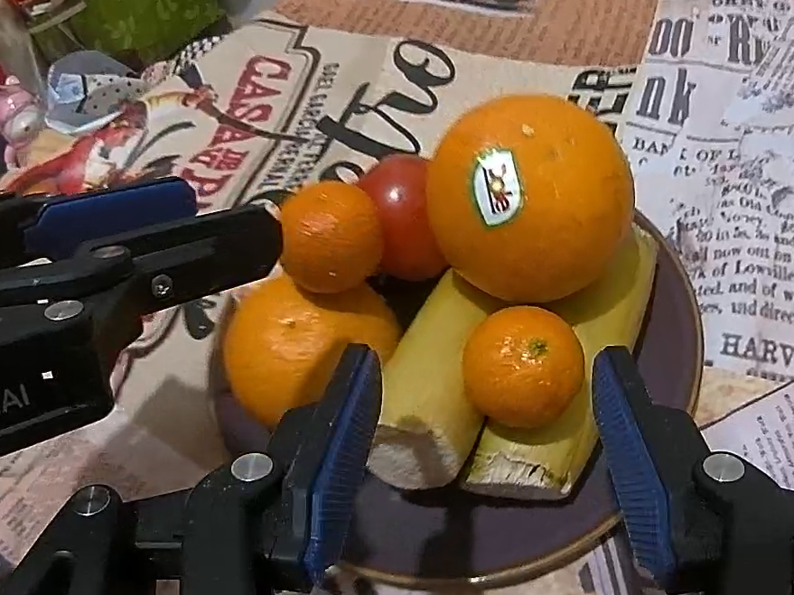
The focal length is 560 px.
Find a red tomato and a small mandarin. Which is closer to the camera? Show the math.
Red tomato: pixel (405, 216), depth: about 19.3 cm
Small mandarin: pixel (330, 236), depth: about 16.6 cm
Depths: 16.6 < 19.3
Closer: small mandarin
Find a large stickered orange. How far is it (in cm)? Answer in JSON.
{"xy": [531, 198], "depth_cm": 15.1}
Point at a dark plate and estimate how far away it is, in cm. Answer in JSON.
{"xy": [671, 297], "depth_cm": 20.7}
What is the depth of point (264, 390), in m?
0.168
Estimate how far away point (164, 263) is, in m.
0.104
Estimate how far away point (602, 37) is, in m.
0.397
